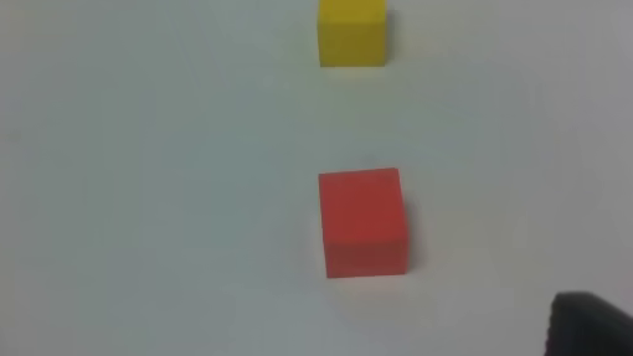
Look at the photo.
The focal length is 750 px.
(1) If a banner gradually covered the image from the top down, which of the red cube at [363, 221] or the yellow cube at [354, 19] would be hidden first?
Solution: The yellow cube
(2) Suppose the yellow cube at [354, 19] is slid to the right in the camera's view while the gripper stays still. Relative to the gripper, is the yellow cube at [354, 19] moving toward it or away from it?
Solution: Away from it
